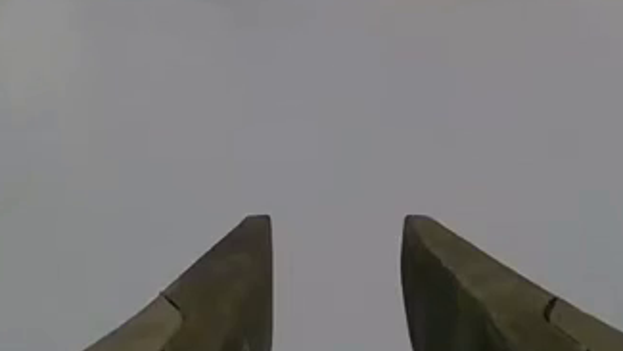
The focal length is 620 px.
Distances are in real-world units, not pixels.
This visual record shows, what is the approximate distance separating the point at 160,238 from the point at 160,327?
28.6 cm

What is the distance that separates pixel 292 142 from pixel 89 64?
168mm

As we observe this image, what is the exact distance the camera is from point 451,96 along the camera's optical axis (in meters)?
0.38

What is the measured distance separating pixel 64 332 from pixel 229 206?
0.11 m

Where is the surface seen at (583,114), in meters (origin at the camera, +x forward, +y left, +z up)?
(0.358, -0.154, 0.035)

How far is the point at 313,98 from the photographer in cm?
38.6

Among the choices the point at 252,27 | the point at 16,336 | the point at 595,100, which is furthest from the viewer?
the point at 252,27

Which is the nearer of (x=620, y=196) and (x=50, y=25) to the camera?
(x=620, y=196)

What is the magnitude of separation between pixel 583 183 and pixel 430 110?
0.303ft

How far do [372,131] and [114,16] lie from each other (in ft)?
0.73

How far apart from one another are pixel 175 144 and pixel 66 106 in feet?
0.30

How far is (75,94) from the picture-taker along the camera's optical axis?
16.21 inches

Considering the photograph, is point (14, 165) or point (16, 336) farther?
point (14, 165)

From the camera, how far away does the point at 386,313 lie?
0.31 metres

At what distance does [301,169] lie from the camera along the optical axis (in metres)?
0.36

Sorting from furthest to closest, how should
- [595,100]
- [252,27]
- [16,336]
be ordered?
1. [252,27]
2. [595,100]
3. [16,336]

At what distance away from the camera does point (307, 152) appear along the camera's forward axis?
0.36 metres

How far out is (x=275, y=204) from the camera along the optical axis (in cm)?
34.7

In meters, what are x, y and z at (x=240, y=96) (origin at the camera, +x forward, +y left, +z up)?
(0.394, 0.046, 0.051)

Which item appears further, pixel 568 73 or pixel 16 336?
pixel 568 73

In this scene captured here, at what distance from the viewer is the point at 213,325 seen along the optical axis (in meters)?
0.07

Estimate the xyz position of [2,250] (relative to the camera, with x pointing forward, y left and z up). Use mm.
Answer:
(350, 178, -43)

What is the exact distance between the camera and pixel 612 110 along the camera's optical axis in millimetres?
358
